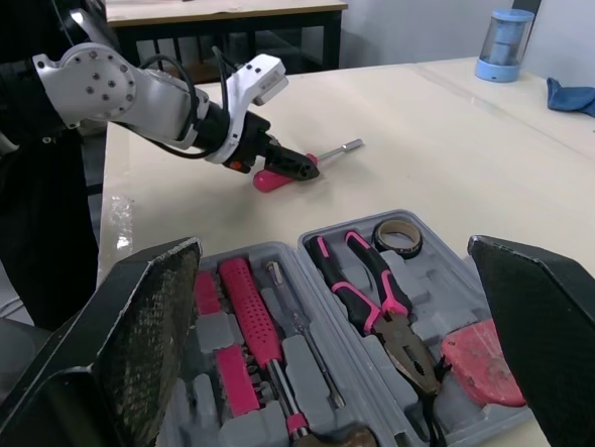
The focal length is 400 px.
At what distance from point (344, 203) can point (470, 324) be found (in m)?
0.182

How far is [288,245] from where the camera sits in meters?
0.359

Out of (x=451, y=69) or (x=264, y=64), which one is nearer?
(x=264, y=64)

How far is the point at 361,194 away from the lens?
1.387 feet

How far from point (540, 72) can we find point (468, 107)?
0.250 meters

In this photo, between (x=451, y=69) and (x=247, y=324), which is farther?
(x=451, y=69)

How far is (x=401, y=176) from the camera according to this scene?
453mm

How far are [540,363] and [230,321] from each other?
0.230 m

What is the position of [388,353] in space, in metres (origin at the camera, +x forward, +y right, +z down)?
(0.257, 0.060, 0.085)

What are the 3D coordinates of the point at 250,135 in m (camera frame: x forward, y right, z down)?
(0.392, -0.046, -0.087)

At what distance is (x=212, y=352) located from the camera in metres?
0.260

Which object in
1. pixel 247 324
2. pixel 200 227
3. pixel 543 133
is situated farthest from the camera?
pixel 543 133

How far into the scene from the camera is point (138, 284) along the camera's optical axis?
6.7cm

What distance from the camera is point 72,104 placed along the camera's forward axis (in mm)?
308

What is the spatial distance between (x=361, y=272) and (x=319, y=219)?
9.3 cm

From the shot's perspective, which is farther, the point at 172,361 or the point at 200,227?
the point at 200,227

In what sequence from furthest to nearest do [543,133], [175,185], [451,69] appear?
[451,69], [543,133], [175,185]

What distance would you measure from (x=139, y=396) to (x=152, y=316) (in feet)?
0.043

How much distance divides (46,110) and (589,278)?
1.167 feet

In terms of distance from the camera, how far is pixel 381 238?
34.3 cm

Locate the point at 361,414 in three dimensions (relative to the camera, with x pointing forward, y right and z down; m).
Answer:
(0.226, 0.037, 0.110)

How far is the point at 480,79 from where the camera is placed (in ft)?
2.420

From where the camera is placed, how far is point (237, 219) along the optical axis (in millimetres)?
391
